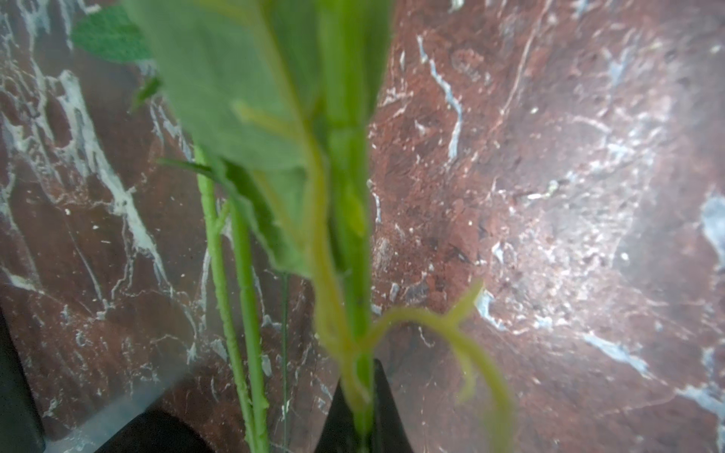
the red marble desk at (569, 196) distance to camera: 78 millimeters
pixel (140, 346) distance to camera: 173 millimeters
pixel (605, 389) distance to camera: 88 millimeters
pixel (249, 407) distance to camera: 152 millimeters
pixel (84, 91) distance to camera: 130 millimeters
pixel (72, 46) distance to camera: 125 millimeters
